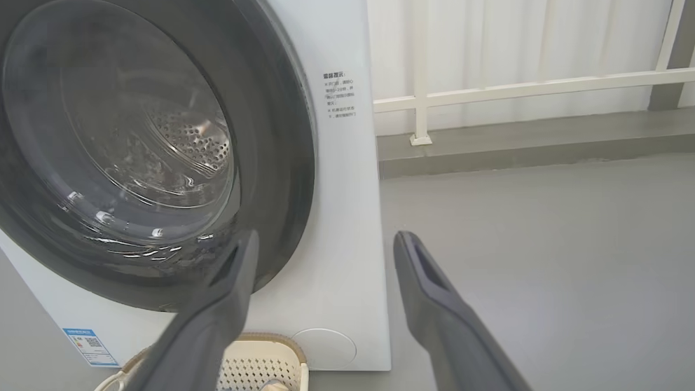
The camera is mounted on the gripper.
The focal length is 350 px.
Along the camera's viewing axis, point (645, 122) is 115 centimetres out.
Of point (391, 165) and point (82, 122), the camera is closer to point (82, 122).
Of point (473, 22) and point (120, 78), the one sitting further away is point (473, 22).
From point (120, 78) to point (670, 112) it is 157 centimetres.
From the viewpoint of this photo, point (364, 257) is 44 centimetres away.
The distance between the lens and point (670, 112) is 119 centimetres.
